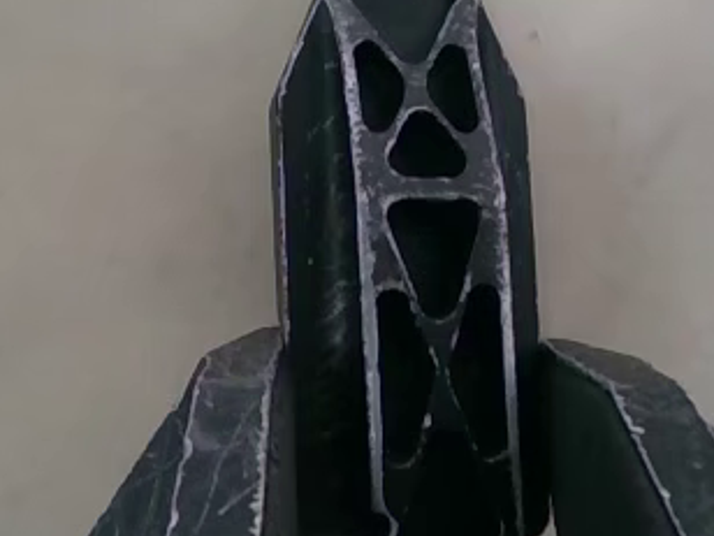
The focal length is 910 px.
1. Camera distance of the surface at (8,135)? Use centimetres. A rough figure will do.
11
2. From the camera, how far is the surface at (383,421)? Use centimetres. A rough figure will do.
9
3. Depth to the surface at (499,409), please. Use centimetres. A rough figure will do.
9
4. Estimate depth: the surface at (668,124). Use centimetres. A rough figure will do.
10
